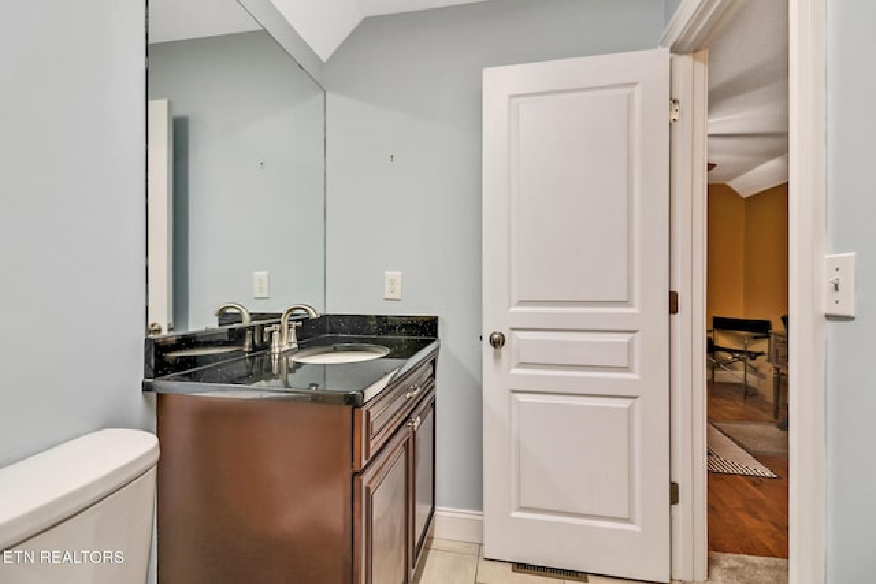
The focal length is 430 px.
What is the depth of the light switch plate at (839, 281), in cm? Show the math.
Edge pixels: (839, 253), (839, 317)
Real size: about 11.0 cm
Apparent size = 317 - 253 = 64 px
Depth = focal length * real size / apparent size = 430 * 11.0 / 64 = 73.9 cm
